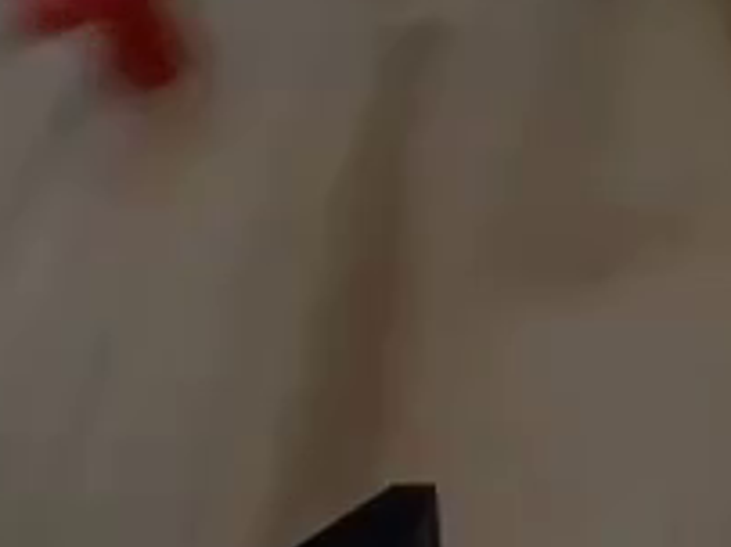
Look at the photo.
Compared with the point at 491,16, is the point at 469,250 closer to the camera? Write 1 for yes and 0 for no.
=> 1
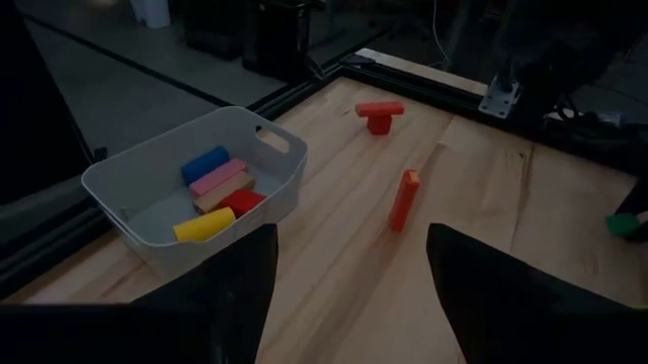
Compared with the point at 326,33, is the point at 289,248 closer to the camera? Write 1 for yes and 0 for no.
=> 1
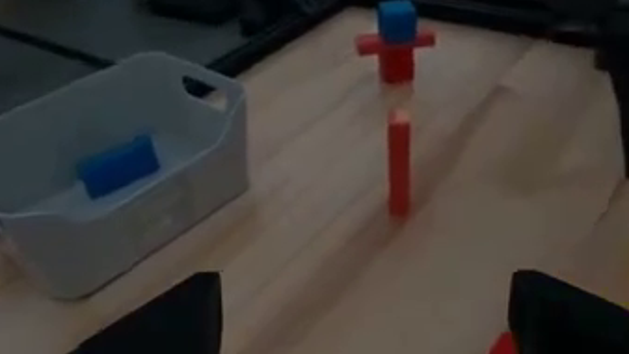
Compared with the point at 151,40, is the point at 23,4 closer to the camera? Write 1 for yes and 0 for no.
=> 0
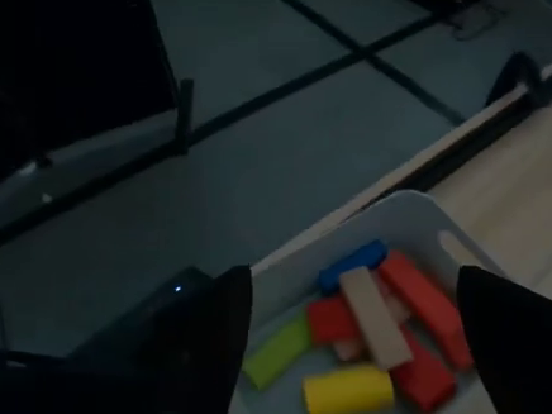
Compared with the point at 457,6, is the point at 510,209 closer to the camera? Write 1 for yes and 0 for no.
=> 1
